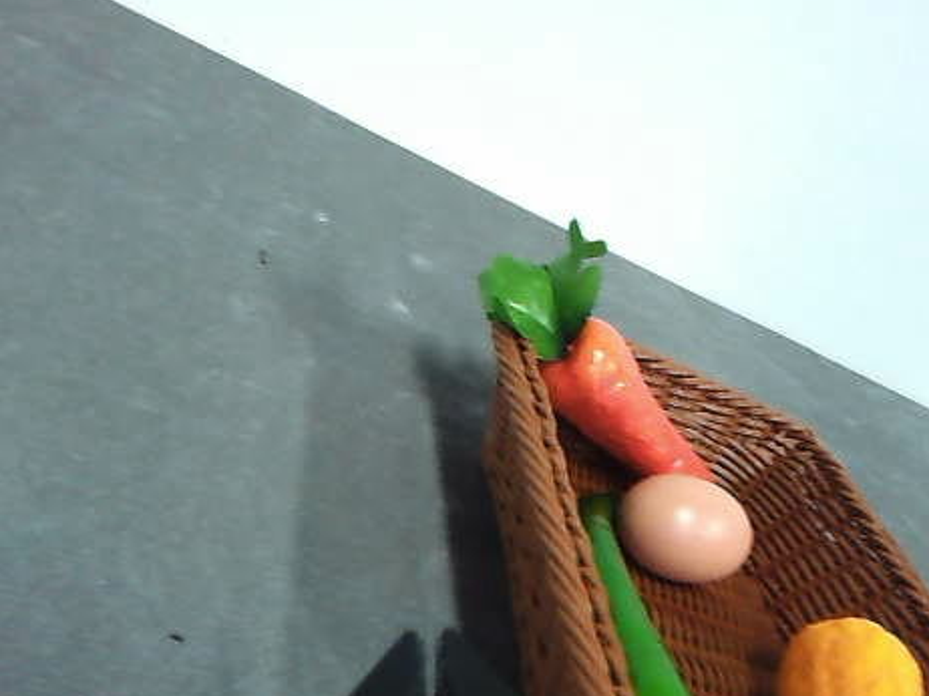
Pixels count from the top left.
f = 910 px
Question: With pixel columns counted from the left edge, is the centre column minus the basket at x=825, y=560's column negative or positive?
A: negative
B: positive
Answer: A

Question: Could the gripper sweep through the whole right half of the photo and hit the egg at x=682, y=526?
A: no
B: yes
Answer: B

